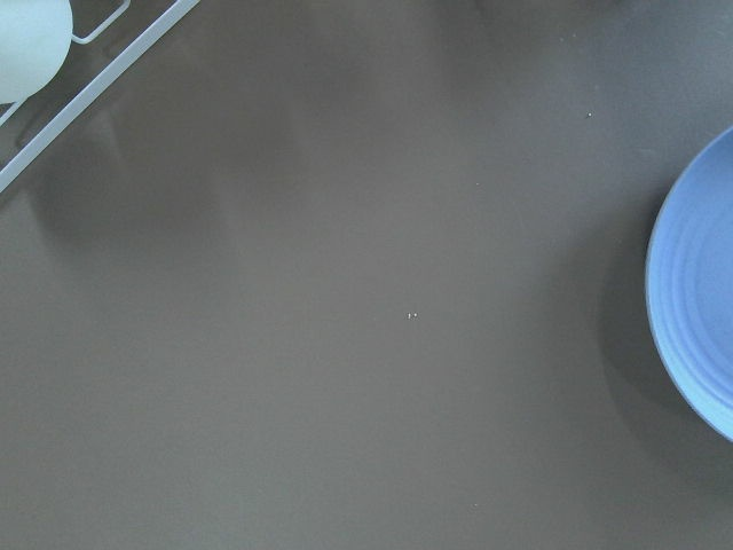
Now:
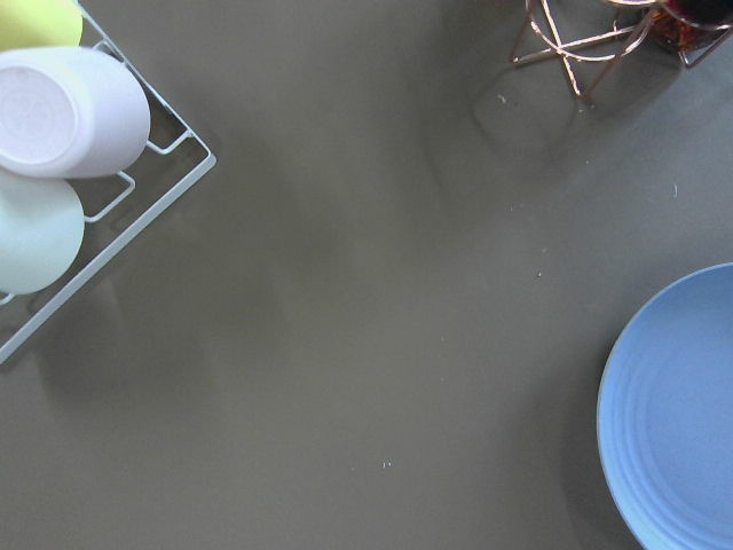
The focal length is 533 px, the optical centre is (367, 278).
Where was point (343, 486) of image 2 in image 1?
[365, 338]
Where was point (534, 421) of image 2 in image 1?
[573, 274]
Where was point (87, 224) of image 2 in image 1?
[76, 44]
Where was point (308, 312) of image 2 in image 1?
[329, 152]
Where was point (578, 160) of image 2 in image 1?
out of view
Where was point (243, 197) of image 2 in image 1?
[254, 19]
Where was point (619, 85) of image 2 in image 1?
out of view
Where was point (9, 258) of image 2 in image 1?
out of view
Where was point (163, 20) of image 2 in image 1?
out of view
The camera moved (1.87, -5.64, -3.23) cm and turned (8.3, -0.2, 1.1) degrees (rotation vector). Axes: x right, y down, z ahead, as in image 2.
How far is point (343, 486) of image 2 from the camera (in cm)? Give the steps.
Match in image 1: (365, 338)
Lens distortion: small
Corrected for the turn = (365, 338) rotated by (-8.3, 0.2, -1.1) degrees = (369, 418)
Shift in y = 418 − 486 = -68 px
Pixels from centre = 418 − 278 = 140 px
Depth = (focal length × move down − pixels from centre × move ahead) / shift = (533 × (-5.64) − 140 × (-3.23)) / (-68) = (-3006.12 − (-452.2)) / (-68) = -2553.92 / (-68) = 37.6 cm
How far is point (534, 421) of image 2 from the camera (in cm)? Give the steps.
Match in image 1: (573, 274)
Lens distortion: small
Corrected for the turn = (573, 274) rotated by (-8.3, 0.2, -1.1) degrees = (578, 348)
Shift in y = 348 − 421 = -73 px
Pixels from centre = 348 − 278 = 70 px
Depth = (focal length × move down − pixels from centre × move ahead) / shift = (533 × (-5.64) − 70 × (-3.23)) / (-73) = (-3006.12 − (-226.1)) / (-73) = -2780.02 / (-73) = 38.1 cm
